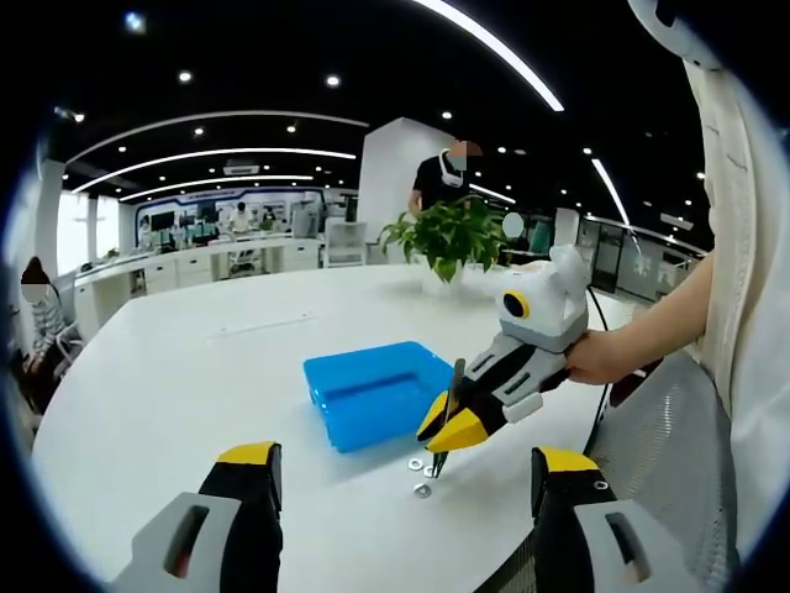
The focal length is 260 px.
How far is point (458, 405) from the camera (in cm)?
20.8
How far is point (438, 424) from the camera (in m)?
0.207
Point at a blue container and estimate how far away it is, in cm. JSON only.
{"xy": [374, 394], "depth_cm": 33.7}
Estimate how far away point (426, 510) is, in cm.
18.4
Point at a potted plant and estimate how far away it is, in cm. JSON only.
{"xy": [459, 234], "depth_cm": 71.1}
